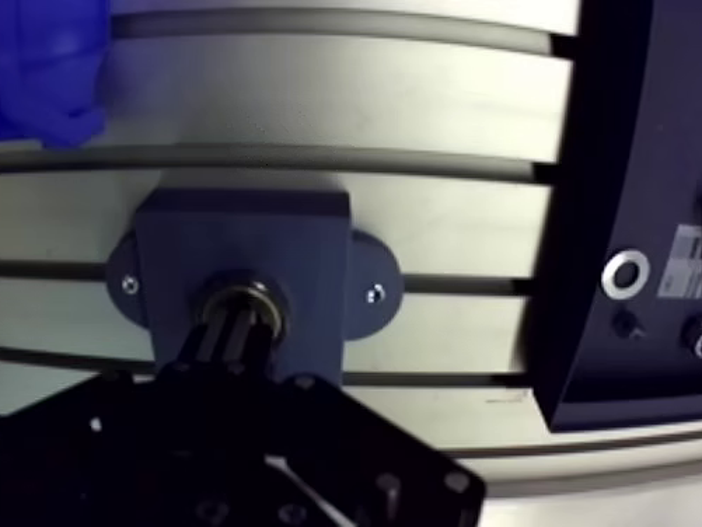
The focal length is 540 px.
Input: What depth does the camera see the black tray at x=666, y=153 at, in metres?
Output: 0.186m
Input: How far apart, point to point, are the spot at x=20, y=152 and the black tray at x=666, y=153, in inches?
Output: 10.4in
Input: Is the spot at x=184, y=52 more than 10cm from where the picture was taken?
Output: Yes
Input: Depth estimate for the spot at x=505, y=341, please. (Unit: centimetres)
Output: 23.1cm
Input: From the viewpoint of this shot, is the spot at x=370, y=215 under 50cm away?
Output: Yes
